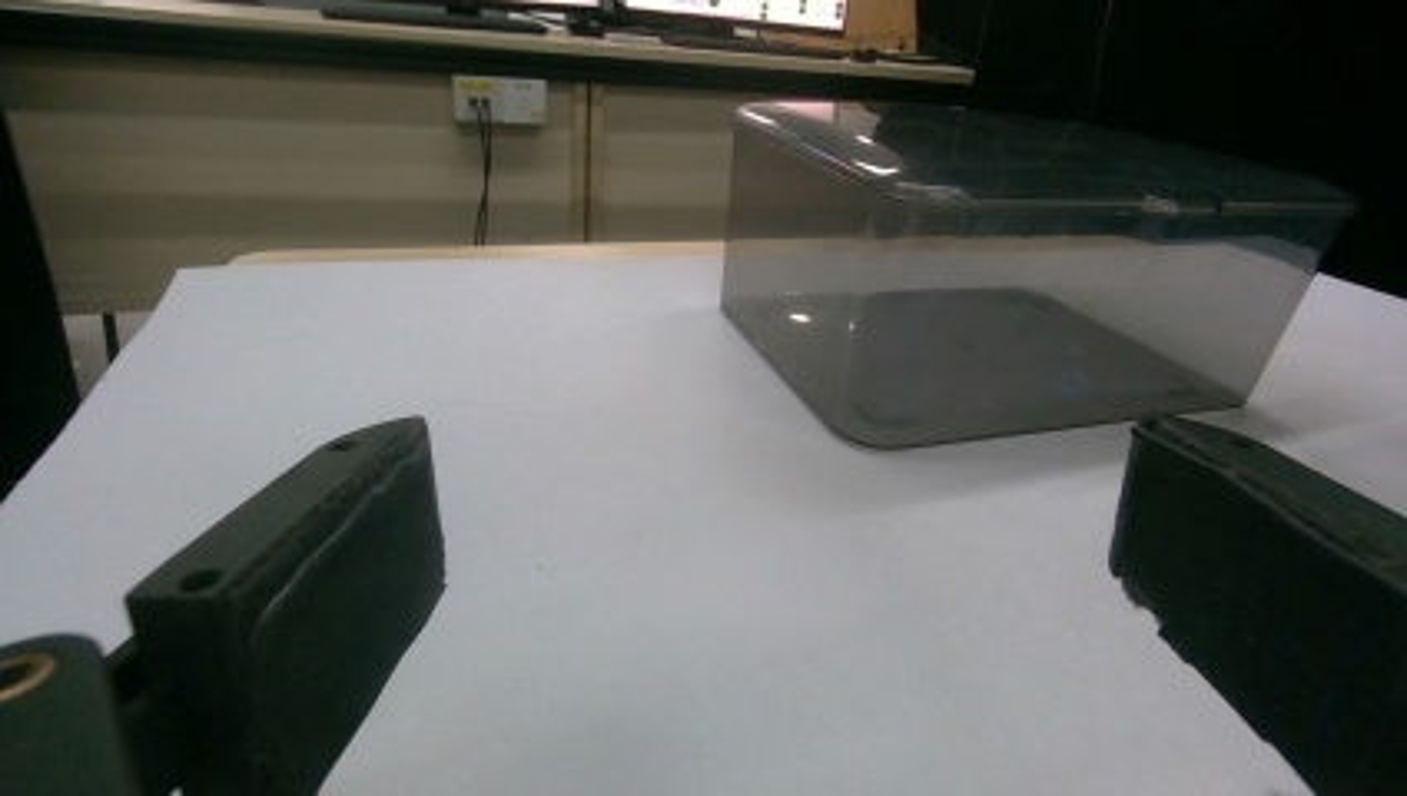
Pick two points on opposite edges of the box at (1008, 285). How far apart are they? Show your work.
True size ≈ 25.4 cm
Opposite edges: (726, 263), (1295, 308)
Size in pixels = √((1295 - 726)² + (308 - 263)²) = 571 px
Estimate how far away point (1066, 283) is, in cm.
26.4
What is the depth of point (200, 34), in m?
1.142
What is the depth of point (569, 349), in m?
0.332
